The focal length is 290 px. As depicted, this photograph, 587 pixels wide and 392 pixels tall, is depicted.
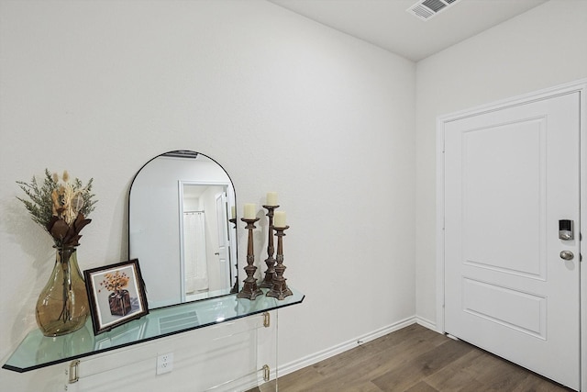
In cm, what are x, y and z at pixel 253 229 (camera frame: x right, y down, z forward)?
(-27, 22, 195)

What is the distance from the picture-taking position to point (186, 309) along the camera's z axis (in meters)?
1.71

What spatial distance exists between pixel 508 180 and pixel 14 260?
10.6ft

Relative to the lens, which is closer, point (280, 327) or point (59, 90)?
point (59, 90)

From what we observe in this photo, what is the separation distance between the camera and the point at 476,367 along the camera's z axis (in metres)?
2.28

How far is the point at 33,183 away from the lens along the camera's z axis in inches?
56.1

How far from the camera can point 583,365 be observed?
198cm

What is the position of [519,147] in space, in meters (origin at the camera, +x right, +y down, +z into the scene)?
(1.77, -0.38, 2.29)

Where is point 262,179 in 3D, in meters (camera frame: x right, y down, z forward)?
(-0.22, -0.12, 2.11)

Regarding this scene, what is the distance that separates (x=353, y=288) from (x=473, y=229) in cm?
119

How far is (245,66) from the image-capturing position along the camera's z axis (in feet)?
6.68

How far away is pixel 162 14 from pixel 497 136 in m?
2.63

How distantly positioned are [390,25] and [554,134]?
1.48 m

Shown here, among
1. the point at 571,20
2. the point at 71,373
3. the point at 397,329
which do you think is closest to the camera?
the point at 71,373

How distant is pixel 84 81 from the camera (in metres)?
1.55

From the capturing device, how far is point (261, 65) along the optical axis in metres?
2.10

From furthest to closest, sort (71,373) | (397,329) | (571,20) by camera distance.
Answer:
(397,329)
(571,20)
(71,373)

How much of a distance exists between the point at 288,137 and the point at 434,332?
92.6 inches

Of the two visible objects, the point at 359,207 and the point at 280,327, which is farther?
the point at 359,207

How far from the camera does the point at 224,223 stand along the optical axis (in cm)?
193

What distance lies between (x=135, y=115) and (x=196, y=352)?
1.50 m

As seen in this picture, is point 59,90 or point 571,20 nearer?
point 59,90

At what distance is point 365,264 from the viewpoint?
269 cm
